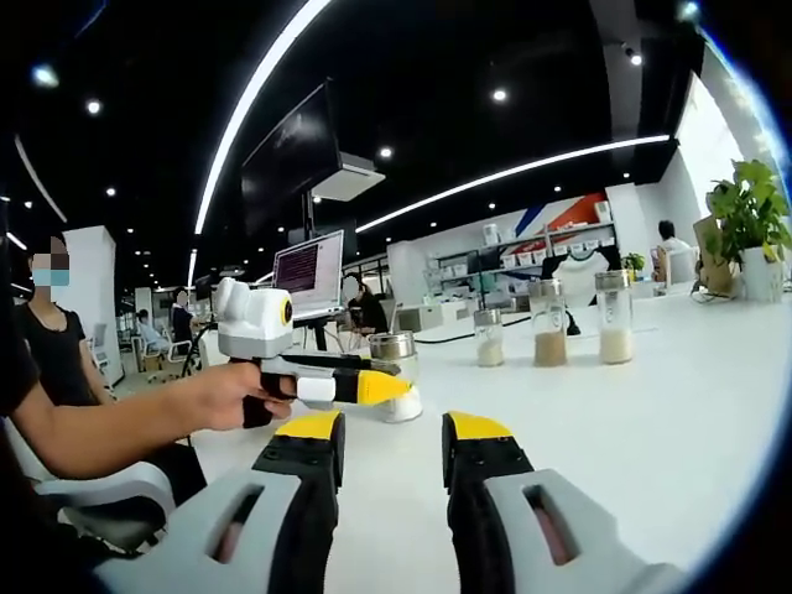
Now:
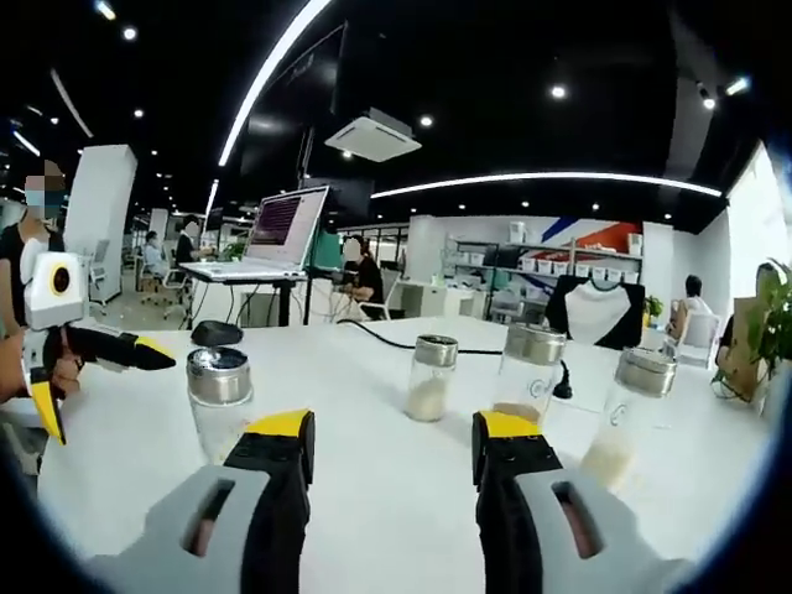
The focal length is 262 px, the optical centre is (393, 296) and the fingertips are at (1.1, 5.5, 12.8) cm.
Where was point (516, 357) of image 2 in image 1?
[538, 297]
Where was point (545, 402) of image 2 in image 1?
[564, 333]
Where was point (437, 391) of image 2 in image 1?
[497, 341]
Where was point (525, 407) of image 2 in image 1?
[553, 334]
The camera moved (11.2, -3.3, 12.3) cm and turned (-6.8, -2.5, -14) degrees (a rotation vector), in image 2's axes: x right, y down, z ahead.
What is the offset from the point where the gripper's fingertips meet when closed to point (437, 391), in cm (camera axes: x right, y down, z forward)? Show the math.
Same point in image 1: (497, 341)
Lens distortion: too large to triangulate
Estimated depth ≈ 24.8 cm
Right of the camera ≈ 4.4 cm
Down from the camera ≈ 9.5 cm
Offset = (right, down, depth) − fingertips = (4.4, 9.5, 24.8) − (1.1, 5.5, 12.8) = (3.3, 4.0, 12.0) cm
Between the fingers? no
